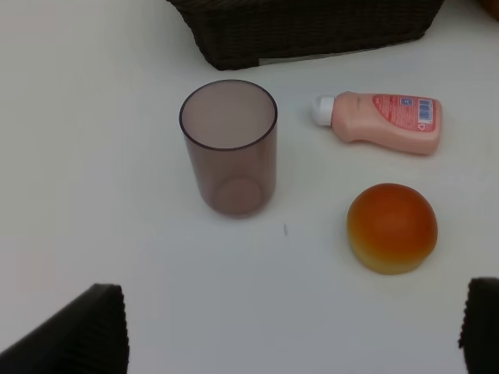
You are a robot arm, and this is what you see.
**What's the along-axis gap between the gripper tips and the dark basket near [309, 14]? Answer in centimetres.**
39.9

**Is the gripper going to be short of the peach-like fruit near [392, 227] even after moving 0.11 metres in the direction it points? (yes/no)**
yes

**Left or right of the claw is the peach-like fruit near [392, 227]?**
right

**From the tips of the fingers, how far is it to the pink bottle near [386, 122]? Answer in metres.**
0.346

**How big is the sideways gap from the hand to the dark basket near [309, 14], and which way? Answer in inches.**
right 1.1

